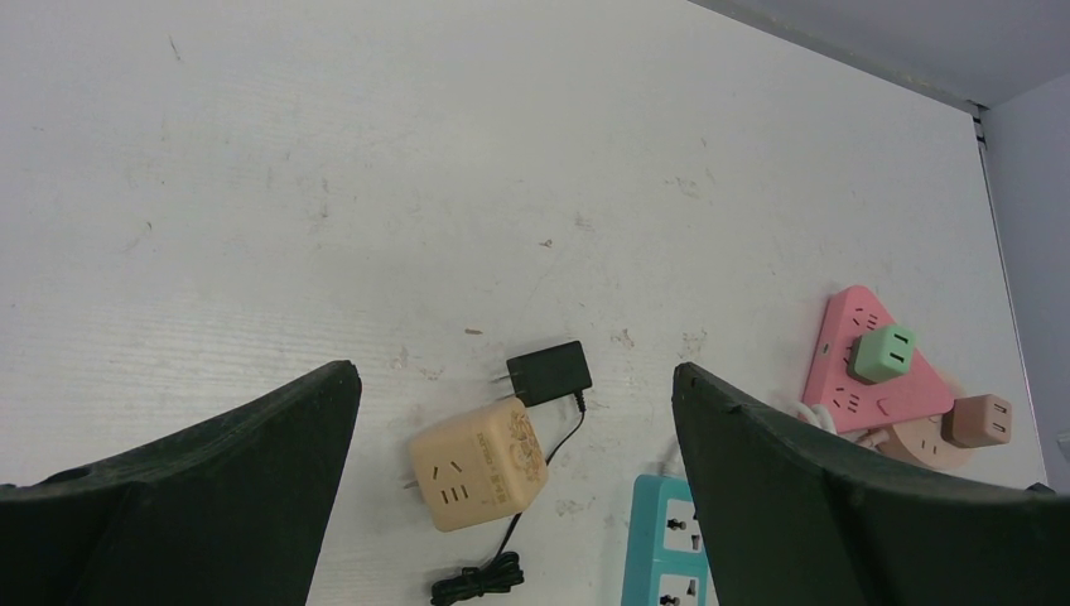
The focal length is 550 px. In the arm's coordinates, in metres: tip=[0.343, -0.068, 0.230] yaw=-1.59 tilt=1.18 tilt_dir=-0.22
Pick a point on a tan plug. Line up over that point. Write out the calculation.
Tan plug: at (477, 453)
Where the gripper would land: (375, 415)
Error right in the image ~ 0.044 m
Error up in the image ~ -0.023 m
Image right, in the arm's axes = (cos(yaw), sin(yaw)) = (cos(-1.59), sin(-1.59)) = (-0.019, -1.000)
Image up, in the arm's axes = (-sin(yaw), cos(yaw)) = (1.000, -0.019)
Move = error right * image right + error up * image up = 0.044 * (-0.019, -1.000) + (-0.023) * (1.000, -0.019) = (-0.024, -0.044) m
Goal = tip + move = (0.343, -0.068) + (-0.024, -0.044) = (0.319, -0.112) m
Distance to move = sqrt((-0.024)**2 + (-0.044)**2) = 0.050 m
Lined up already (within 0.02 m)? 0.050 >= 0.02, so no
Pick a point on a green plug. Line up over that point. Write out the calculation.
Green plug: at (882, 354)
Where the gripper would land: (375, 415)
Error right in the image ~ 0.385 m
Error up in the image ~ 0.055 m
Image right, in the arm's axes = (cos(yaw), sin(yaw)) = (cos(-1.59), sin(-1.59)) = (-0.019, -1.000)
Image up, in the arm's axes = (-sin(yaw), cos(yaw)) = (1.000, -0.019)
Move = error right * image right + error up * image up = 0.385 * (-0.019, -1.000) + 0.055 * (1.000, -0.019) = (0.048, -0.386) m
Goal = tip + move = (0.343, -0.068) + (0.048, -0.386) = (0.391, -0.454) m
Distance to move = sqrt(0.048**2 + (-0.386)**2) = 0.389 m
Lined up already (within 0.02 m)? 0.389 >= 0.02, so no
